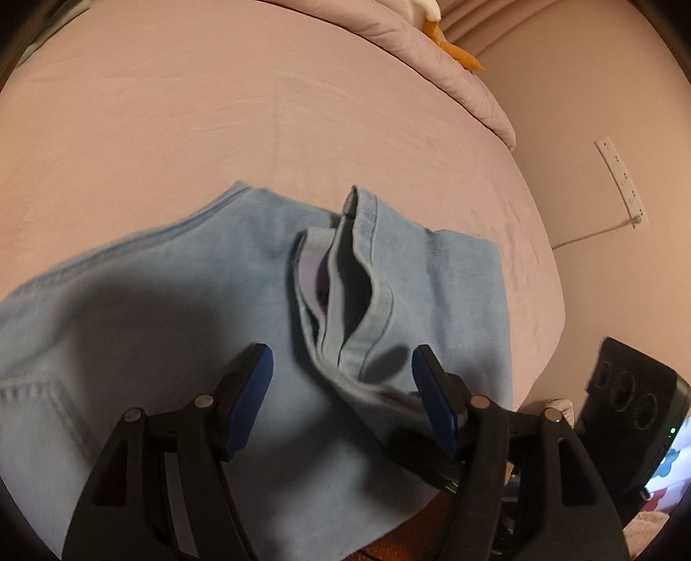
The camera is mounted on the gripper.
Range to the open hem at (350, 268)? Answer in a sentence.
The z-distance from the camera to the open hem at (350, 268) is 13.6 cm.
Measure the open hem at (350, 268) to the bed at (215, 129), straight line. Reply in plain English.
Straight-line distance, the open hem at (350, 268) to the bed at (215, 129): 12.9 cm.
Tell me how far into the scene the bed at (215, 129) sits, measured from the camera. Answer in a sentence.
From the lens, the bed at (215, 129) is about 13.9 cm away.
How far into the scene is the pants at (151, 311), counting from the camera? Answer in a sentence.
In camera coordinates, the pants at (151, 311) have a depth of 9.0 cm.
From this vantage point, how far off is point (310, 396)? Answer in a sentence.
The camera sees point (310, 396) at a depth of 12.0 cm.
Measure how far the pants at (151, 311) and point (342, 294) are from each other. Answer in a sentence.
The vector from the pants at (151, 311) to point (342, 294) has a length of 9.1 cm.
